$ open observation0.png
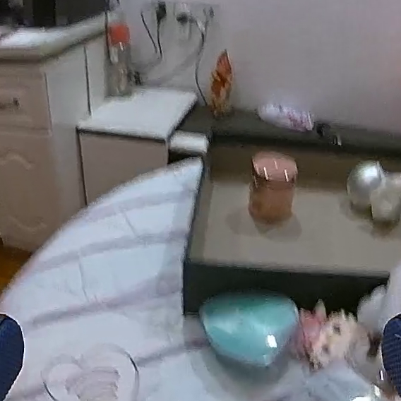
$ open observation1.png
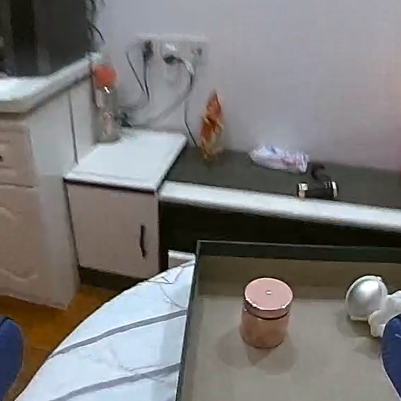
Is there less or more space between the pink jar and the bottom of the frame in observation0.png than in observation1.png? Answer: More.
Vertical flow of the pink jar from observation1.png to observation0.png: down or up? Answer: Up.
